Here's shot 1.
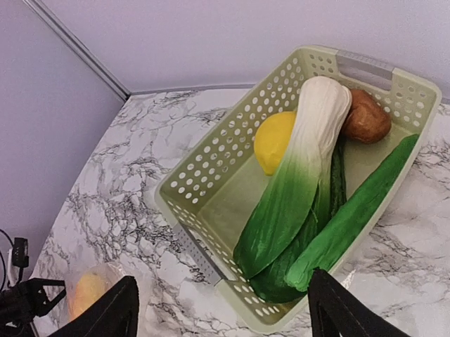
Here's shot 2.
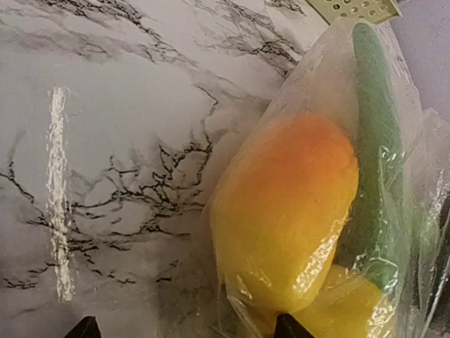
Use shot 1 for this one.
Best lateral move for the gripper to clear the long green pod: left.
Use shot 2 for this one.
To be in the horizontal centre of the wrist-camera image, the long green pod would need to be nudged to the left.
